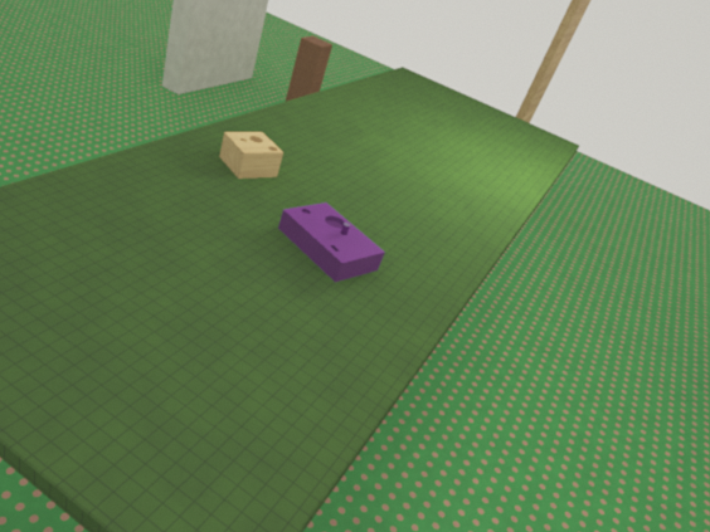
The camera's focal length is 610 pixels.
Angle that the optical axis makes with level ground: 32 degrees
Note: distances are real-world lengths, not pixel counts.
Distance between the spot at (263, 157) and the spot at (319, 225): 22.7 centimeters
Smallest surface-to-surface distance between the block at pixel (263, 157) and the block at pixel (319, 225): 15.9 centimeters
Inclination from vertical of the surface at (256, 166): 0 degrees
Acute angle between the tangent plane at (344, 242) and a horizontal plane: 0 degrees
